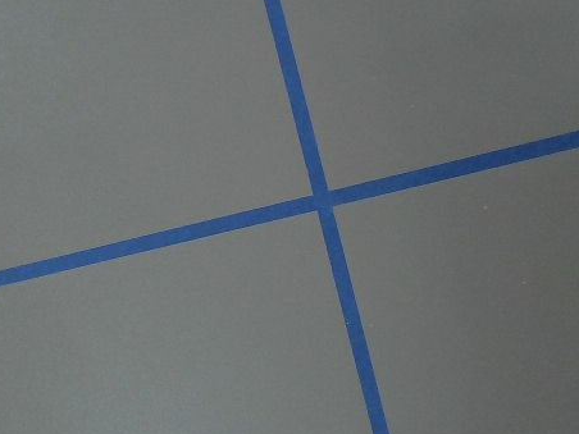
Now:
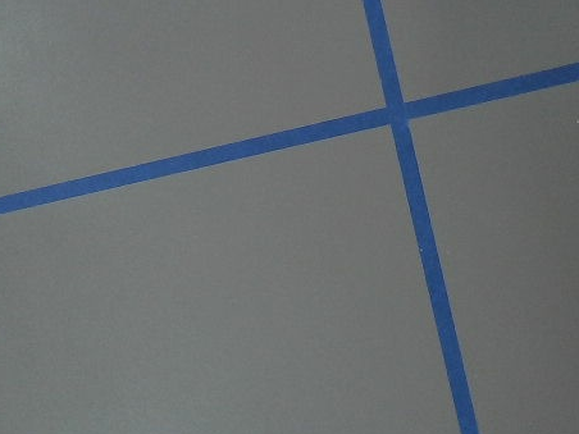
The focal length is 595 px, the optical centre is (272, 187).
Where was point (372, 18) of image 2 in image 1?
[299, 115]
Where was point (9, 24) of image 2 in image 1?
out of view
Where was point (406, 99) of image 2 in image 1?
[331, 187]
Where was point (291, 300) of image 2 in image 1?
[232, 369]
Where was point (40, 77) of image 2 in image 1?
[2, 170]
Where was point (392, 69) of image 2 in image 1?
[318, 161]
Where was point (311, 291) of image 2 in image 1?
[250, 360]
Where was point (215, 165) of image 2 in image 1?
[161, 248]
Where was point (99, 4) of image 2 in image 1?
[53, 103]
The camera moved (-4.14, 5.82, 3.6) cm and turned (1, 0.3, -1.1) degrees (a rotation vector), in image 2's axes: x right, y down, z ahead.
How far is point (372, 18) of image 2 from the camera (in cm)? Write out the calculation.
Same point in image 1: (299, 115)
Lens distortion: small
Without the rotation = (299, 115) rotated by (-1, -0.3, 1.1) degrees = (297, 126)
Parallax in y = 126 - 18 = 108 px
Pixels from centre = 126 - 187 = -61 px
Depth = (focal length * move down - pixels from centre * move ahead) / parallax = (595 * 5.82 - (-61) * 3.6) / 108 = (3462.9 - (-219.6)) / 108 = 3682.5 / 108 = 34.1 cm
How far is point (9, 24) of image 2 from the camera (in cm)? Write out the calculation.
Same point in image 1: out of view, so can't triangulate
Estimated depth ≈ 35.6 cm
